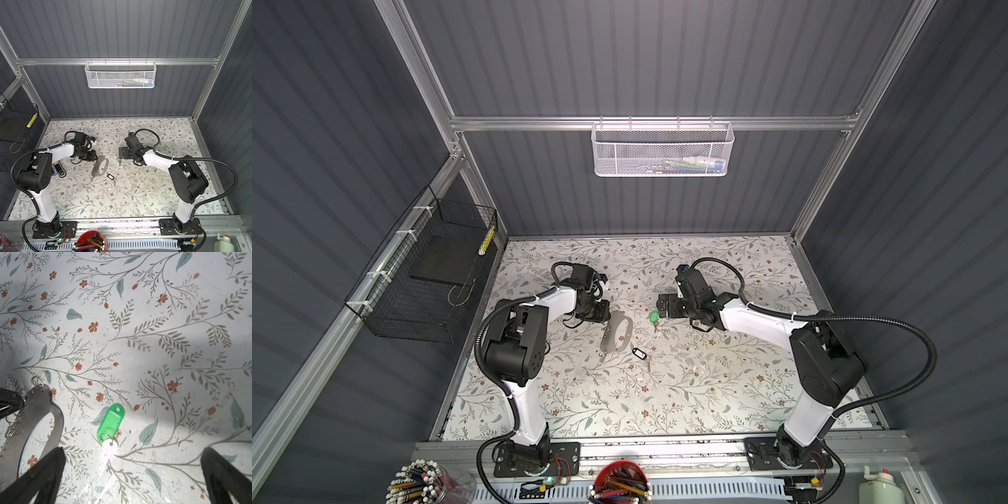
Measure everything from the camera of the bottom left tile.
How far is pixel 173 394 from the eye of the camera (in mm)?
166

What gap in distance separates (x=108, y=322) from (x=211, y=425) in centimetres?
18.3

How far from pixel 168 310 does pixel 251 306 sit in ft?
0.31

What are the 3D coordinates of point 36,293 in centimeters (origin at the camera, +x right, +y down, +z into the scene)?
(-16.7, -14.9, 27.0)

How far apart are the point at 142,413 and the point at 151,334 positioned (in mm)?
98

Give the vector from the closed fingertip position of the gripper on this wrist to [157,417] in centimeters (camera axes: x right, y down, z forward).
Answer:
(3.3, -0.4, 7.2)

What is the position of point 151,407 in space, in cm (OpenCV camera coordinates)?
(3.1, 3.4, 17.2)

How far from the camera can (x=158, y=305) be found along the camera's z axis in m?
0.19

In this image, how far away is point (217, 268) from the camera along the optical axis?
0.17 meters

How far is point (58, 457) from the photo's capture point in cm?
8.8

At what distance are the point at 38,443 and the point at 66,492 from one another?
74 mm

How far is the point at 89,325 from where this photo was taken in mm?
221

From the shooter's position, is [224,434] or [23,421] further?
[23,421]

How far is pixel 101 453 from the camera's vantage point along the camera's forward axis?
18.1 centimetres

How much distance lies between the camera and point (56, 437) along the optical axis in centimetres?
20.5

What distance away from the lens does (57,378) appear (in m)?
0.22

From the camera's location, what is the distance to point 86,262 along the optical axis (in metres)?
0.24

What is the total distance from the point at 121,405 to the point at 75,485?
10.9cm

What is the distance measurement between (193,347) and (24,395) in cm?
26.0

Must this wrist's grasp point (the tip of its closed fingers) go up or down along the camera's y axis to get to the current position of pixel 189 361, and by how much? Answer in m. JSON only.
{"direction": "up", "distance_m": 0.067}

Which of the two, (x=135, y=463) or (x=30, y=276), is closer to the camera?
(x=135, y=463)

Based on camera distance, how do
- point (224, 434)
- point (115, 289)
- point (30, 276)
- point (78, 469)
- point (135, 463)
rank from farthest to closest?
1. point (30, 276)
2. point (115, 289)
3. point (78, 469)
4. point (135, 463)
5. point (224, 434)

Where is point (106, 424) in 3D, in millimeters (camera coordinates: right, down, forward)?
(-25, 55, 183)

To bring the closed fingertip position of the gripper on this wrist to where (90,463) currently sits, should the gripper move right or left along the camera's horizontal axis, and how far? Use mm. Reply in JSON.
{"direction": "left", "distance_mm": 49}

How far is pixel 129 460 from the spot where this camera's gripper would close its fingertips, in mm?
86

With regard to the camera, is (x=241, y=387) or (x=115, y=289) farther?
(x=115, y=289)

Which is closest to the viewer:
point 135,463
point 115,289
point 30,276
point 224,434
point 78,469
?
point 224,434
